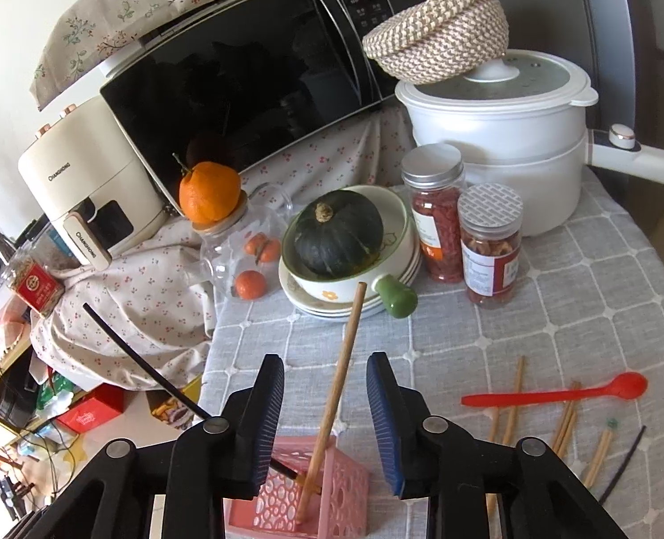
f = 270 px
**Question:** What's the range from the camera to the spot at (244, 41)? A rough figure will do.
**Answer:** 37 cm

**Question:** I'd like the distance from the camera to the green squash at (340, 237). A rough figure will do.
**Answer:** 32 cm

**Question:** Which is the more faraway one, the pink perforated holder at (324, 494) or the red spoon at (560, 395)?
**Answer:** the red spoon

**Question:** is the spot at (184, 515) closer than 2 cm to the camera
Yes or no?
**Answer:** no

